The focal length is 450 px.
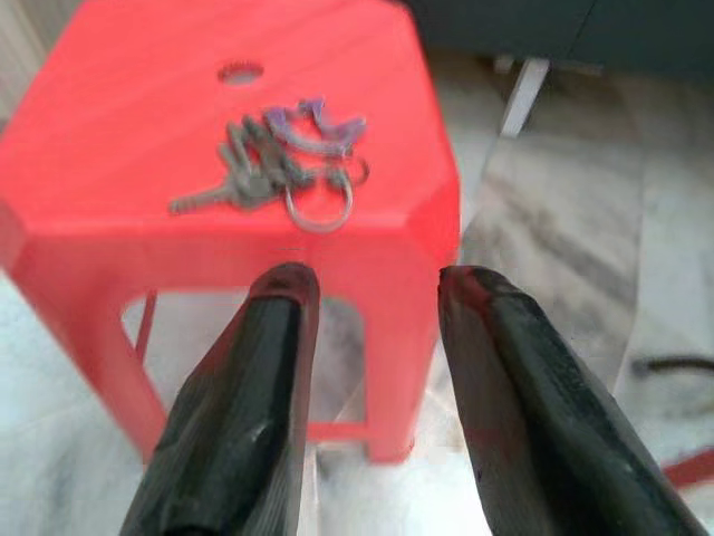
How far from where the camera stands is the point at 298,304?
73 millimetres

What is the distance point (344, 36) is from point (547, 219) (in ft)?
2.113

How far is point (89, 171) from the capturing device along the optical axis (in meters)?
0.209

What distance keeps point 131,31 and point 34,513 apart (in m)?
0.528

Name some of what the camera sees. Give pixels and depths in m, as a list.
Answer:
- keys (275,168): 0.213 m

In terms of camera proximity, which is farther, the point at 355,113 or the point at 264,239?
the point at 355,113

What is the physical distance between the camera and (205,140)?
225 millimetres

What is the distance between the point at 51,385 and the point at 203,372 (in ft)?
2.159

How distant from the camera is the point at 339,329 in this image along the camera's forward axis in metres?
0.658

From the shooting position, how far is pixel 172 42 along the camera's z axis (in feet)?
0.914

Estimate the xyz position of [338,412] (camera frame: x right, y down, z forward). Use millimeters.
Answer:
(-17, 199, 587)

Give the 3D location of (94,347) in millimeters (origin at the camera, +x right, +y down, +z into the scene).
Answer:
(-171, 57, 295)

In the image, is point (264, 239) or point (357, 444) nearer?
point (264, 239)

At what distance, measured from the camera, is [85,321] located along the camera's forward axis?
0.267m

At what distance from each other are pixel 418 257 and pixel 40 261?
7.54 inches

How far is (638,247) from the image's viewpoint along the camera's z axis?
2.607 feet

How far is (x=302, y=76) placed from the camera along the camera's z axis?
26.2 cm
